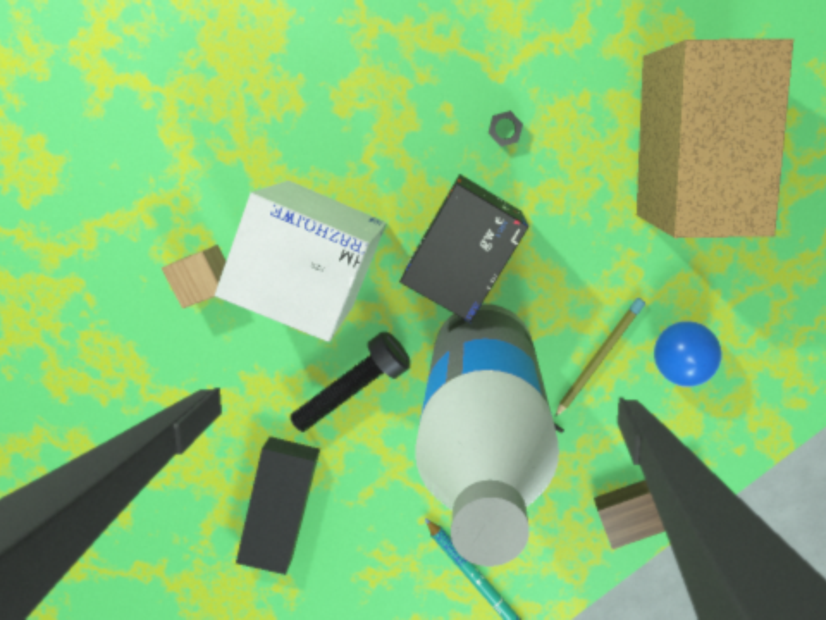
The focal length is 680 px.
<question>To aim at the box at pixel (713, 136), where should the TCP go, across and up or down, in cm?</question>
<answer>12.6cm to the right and 6.1cm up</answer>
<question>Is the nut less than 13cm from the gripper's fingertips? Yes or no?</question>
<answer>no</answer>
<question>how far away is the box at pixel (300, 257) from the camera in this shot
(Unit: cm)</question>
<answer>36.6cm</answer>
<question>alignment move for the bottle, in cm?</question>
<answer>1.3cm to the right and 6.2cm down</answer>
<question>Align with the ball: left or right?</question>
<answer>right</answer>
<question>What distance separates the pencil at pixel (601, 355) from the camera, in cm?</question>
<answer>46.0cm</answer>
